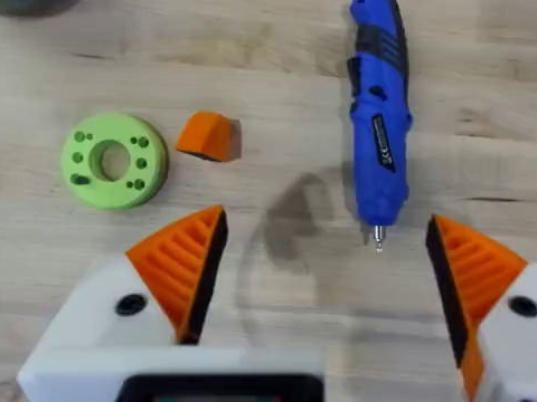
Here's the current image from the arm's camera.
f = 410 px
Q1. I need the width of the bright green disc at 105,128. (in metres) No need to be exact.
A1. 0.09 m

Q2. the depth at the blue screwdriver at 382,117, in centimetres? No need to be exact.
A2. 35 cm

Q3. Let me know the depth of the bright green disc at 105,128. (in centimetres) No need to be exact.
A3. 37 cm

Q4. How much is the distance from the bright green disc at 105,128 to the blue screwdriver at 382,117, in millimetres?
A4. 246 mm

